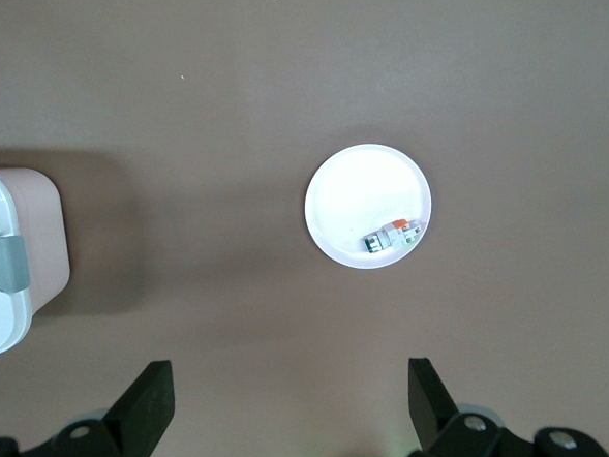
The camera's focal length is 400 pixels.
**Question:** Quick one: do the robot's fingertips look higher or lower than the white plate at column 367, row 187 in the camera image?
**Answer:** Lower

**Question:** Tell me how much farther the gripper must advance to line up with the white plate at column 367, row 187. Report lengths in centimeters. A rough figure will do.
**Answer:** 43 centimeters

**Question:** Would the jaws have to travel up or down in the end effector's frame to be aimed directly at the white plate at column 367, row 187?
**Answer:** Up

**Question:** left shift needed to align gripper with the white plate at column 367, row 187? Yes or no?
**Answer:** No

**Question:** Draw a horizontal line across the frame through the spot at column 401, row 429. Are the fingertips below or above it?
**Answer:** Above

